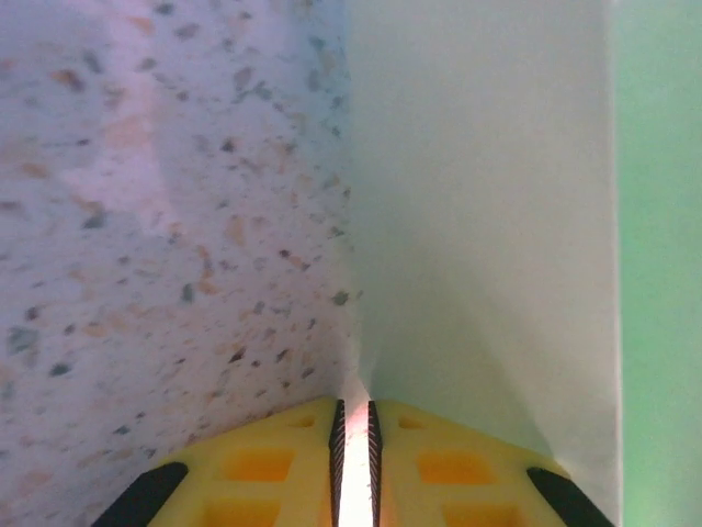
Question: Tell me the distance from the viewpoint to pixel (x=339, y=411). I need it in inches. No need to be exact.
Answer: Approx. 3 in.

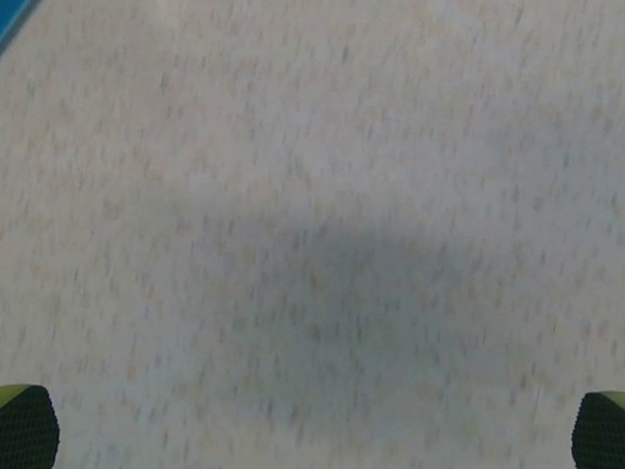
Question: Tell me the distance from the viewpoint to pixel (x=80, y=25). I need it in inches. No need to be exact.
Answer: Approx. 14 in.

